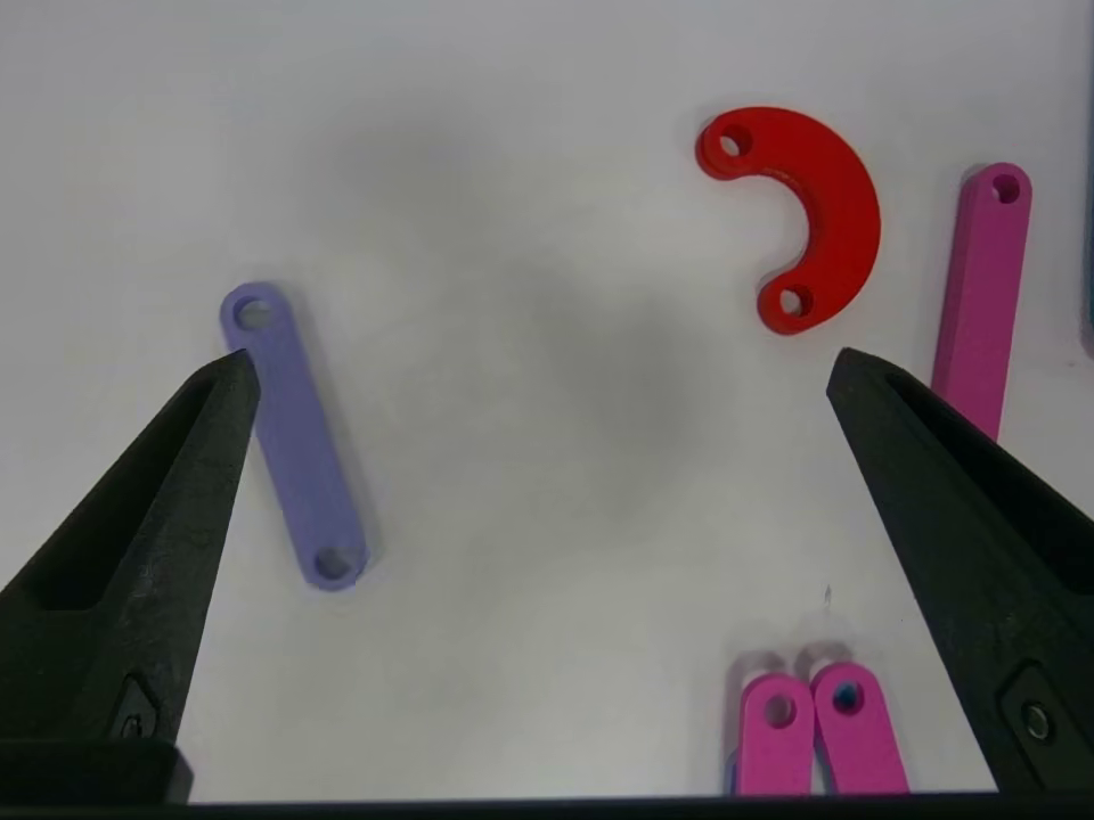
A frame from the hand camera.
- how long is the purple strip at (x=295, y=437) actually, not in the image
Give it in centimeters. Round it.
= 9
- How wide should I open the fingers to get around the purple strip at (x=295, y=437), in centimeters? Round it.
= 2
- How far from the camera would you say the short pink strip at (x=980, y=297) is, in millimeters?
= 218
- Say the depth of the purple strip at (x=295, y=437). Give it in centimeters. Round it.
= 20
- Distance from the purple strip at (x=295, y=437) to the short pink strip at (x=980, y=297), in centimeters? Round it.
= 20
